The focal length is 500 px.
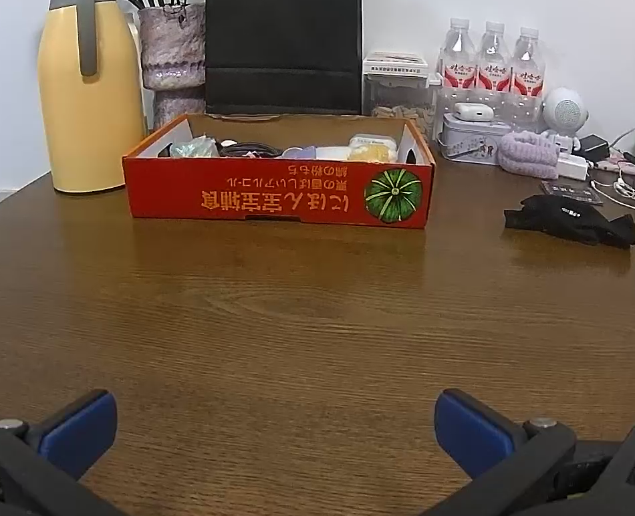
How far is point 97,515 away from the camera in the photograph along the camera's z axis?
0.186 feet

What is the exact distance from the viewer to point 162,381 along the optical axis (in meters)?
0.307

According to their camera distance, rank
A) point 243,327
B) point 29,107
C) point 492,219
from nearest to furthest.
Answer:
point 243,327 → point 492,219 → point 29,107

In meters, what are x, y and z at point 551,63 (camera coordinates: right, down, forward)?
(0.398, -0.329, 0.733)

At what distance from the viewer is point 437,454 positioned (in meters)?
0.259

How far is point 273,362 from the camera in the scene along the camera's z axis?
328 millimetres

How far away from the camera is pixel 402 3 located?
746mm

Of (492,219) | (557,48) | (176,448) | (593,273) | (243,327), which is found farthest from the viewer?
(557,48)

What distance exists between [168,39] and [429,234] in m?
0.535

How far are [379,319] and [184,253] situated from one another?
0.199 m

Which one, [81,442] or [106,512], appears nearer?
[106,512]

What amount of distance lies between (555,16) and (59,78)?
751mm

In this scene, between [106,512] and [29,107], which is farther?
[29,107]

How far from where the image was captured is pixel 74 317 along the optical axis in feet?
1.194

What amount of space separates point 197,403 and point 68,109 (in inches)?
17.27

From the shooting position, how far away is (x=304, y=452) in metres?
0.260

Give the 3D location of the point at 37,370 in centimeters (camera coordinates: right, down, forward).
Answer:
(-19.6, 7.9, 30.6)

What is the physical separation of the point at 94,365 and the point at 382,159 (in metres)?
0.374

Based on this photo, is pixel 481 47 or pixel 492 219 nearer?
pixel 492 219

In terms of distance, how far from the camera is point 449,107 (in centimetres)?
77.3

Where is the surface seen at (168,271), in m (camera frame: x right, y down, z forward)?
(-0.132, 0.012, 0.431)

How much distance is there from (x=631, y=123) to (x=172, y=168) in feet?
2.531

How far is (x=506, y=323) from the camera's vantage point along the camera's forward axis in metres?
0.372
